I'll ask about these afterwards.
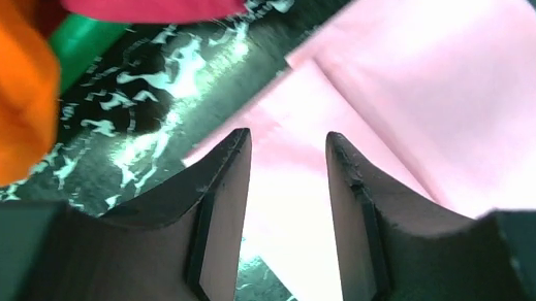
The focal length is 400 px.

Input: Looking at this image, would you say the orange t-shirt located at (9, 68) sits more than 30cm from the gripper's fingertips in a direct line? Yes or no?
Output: no
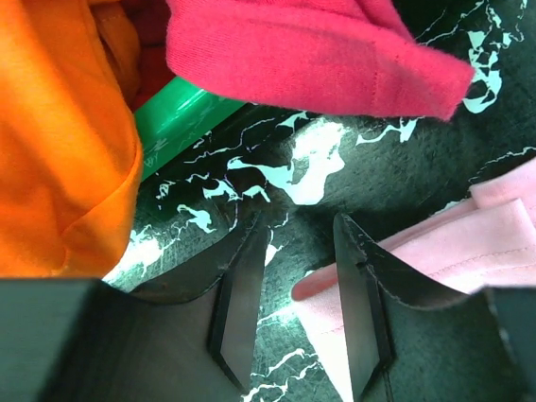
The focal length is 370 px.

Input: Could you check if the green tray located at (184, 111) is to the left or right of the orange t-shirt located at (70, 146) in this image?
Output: right
